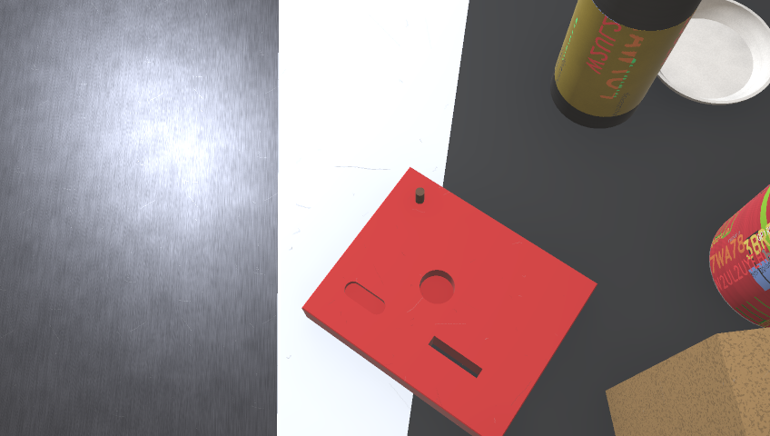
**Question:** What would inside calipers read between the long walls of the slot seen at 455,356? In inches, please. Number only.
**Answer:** 0.2

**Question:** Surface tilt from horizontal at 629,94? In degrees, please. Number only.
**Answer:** 90

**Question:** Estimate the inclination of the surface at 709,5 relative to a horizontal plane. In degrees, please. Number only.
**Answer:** 54

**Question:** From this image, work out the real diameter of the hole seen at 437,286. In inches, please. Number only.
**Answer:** 0.8

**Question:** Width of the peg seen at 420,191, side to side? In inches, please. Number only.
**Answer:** 0.2

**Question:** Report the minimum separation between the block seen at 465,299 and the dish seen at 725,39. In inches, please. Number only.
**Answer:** 5.5

